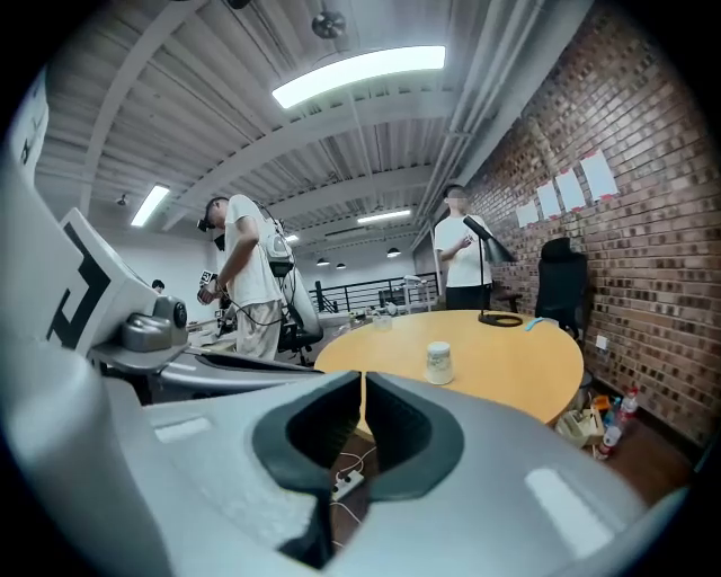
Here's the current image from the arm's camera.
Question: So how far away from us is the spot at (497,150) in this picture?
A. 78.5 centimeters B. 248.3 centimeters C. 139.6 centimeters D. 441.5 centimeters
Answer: C

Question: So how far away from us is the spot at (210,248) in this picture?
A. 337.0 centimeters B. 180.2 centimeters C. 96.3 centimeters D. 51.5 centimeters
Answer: A

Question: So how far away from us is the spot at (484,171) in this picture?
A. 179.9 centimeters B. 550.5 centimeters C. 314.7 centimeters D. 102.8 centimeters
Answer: A

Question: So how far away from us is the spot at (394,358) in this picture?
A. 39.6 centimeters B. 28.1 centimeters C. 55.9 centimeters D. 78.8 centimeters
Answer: C

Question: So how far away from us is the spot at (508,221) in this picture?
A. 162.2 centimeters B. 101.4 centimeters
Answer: A

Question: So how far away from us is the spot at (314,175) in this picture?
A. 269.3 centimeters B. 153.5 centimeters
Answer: A

